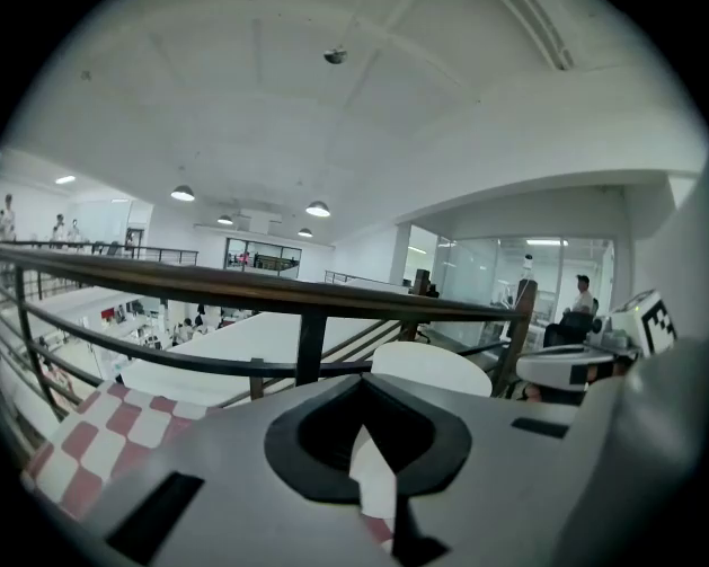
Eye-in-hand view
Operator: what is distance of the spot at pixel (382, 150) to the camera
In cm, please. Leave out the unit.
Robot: 269.4
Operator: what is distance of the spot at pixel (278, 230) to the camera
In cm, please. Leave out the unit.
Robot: 575.1
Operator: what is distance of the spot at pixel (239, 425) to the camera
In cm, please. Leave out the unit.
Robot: 4.5
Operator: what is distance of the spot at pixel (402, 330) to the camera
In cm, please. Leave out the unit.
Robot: 239.7
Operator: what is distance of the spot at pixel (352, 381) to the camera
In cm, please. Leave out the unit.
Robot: 9.3
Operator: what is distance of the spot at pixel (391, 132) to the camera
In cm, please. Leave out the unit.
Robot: 225.9
